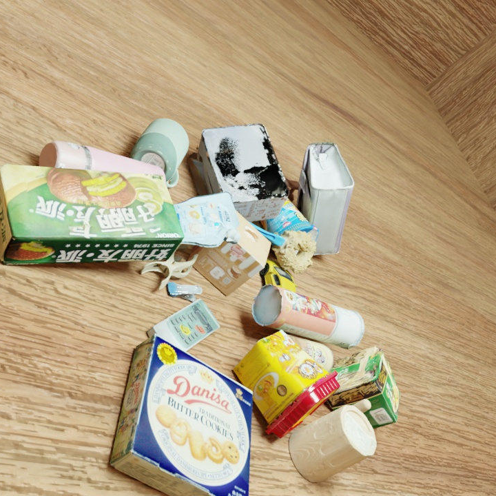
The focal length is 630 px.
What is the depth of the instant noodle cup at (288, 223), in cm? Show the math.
Opposite edges: (283, 204), (318, 239)
Actual span: about 9.9 cm
Apparent span = sqrt((318 - 283)^2 + (239 - 204)^2) = 49 px
Distance = focal length * actual span / apparent span = 630 * 9.9 / 49 = 127.3 cm
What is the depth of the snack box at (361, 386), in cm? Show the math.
Opposite edges: (373, 346), (373, 427)
Actual span: about 14.1 cm
Apparent span = 427 - 346 = 81 px
Distance = focal length * actual span / apparent span = 630 * 14.1 / 81 = 109.7 cm
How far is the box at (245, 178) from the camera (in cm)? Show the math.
Opposite edges: (193, 179), (286, 179)
Actual span: about 17.6 cm
Apparent span = 286 - 193 = 93 px
Distance = focal length * actual span / apparent span = 630 * 17.6 / 93 = 119.2 cm
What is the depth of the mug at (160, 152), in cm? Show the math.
Opposite edges: (133, 145), (178, 181)
Actual span: about 9.9 cm
Apparent span = sqrt((178 - 133)^2 + (181 - 145)^2) = 58 px
Distance = focal length * actual span / apparent span = 630 * 9.9 / 58 = 107.5 cm
